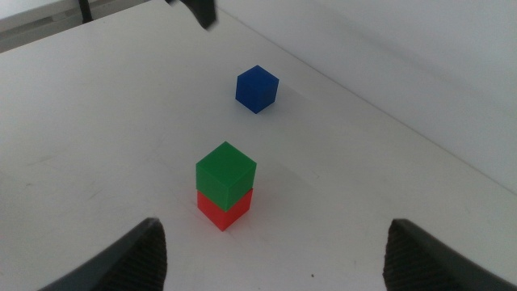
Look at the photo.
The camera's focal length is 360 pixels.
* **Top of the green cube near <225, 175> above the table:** 105 mm
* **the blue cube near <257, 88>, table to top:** 51 mm
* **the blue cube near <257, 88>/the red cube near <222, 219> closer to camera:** the red cube
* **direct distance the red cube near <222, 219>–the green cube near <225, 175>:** 79 mm
